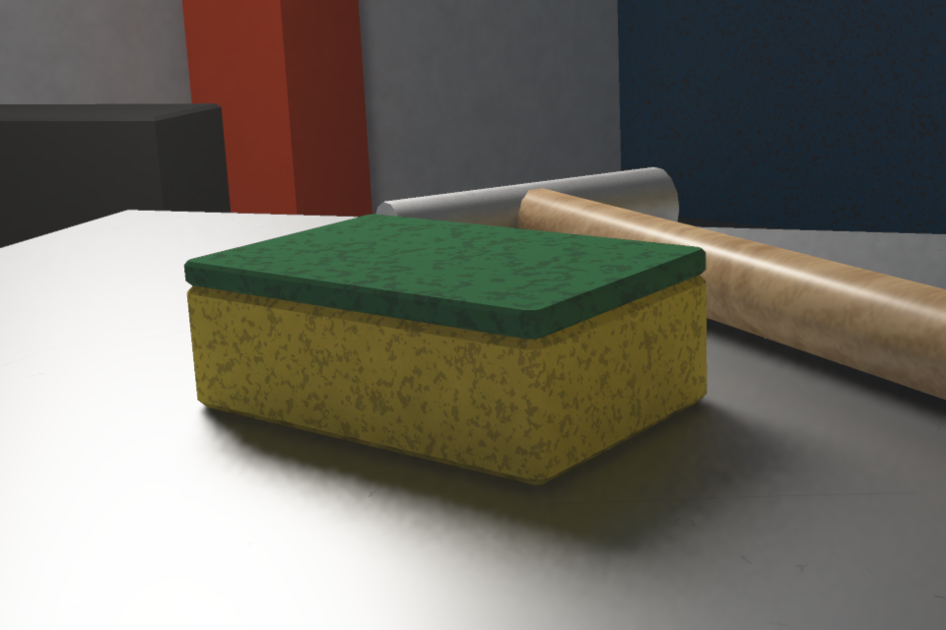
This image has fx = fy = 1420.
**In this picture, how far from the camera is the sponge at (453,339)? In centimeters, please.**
29.6

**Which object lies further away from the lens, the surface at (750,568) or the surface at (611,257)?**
surface at (611,257)

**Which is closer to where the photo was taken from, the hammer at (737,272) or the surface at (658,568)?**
surface at (658,568)

